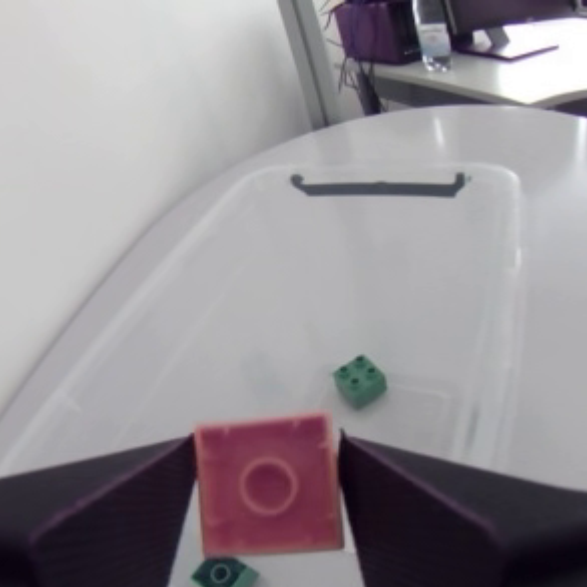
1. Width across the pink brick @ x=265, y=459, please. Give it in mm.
30mm
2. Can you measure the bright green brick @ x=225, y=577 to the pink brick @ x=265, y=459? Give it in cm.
21.1cm
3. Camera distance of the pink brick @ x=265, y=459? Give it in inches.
3.8in
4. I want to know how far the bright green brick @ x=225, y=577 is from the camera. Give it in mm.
259mm
